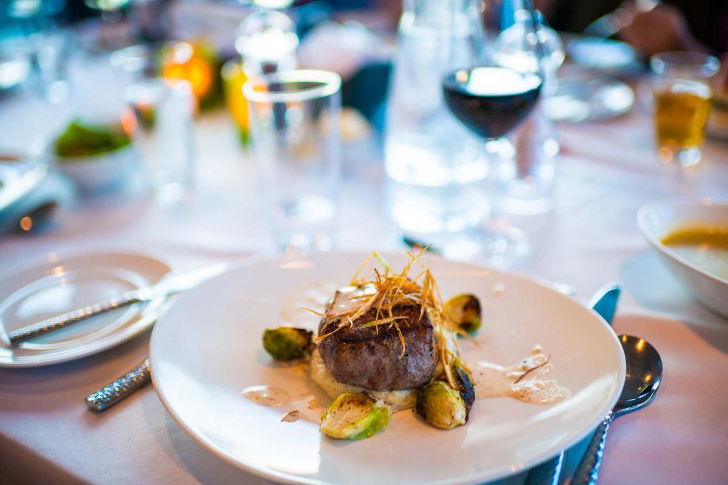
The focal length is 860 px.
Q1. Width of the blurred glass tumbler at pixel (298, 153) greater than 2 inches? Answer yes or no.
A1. Yes.

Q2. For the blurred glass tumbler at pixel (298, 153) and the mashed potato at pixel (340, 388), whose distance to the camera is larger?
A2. blurred glass tumbler

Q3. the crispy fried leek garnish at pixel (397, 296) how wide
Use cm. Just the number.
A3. 7.1

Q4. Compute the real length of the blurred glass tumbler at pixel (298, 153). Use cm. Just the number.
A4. 16.3

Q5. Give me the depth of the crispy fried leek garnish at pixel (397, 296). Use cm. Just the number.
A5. 53.1

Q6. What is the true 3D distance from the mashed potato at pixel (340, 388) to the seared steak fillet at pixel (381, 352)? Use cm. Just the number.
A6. 3.7

